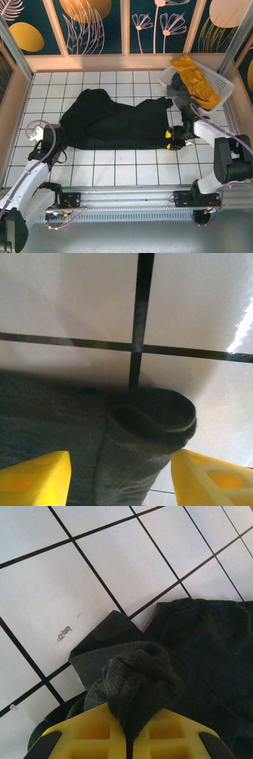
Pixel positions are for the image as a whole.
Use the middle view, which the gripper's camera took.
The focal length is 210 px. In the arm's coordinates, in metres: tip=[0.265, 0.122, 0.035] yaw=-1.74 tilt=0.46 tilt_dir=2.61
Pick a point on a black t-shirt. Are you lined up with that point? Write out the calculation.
Black t-shirt: pixel (150, 422)
Where the gripper would land: (127, 411)
Offset right in the picture ≈ 0.011 m
Offset up in the picture ≈ 0.015 m, ignoring height (the point only appears below the landing spot because of the viewpoint)
Picture right, in the arm's axes = (cos(yaw), sin(yaw)) = (cos(-1.74), sin(-1.74)) = (-0.168, -0.986)
Picture up, in the arm's axes = (-sin(yaw), cos(yaw)) = (0.986, -0.168)
Move = offset right × picture right + offset up × picture up = 0.011 × (-0.168, -0.986) + 0.015 × (0.986, -0.168) = (0.013, -0.013) m
Target = tip + move = (0.265, 0.122) + (0.013, -0.013) = (0.278, 0.109) m
Distance to move = √(0.013² + (-0.013)²) = 0.018 m
Lined up (within 0.02 m)? 0.018 < 0.02, so yes
